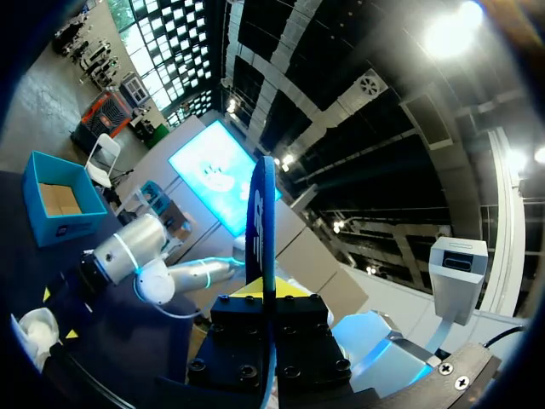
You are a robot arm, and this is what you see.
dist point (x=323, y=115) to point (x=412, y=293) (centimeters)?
Approx. 589.7 cm.
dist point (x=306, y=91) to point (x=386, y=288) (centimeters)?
Approx. 620.0 cm.
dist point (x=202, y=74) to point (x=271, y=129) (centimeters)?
Approx. 502.5 cm.
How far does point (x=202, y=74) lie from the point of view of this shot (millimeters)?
Approx. 7085 mm.
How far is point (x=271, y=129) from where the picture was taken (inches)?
Approx. 317.3 in.
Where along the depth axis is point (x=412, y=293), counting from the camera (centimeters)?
Approx. 168.0 cm.
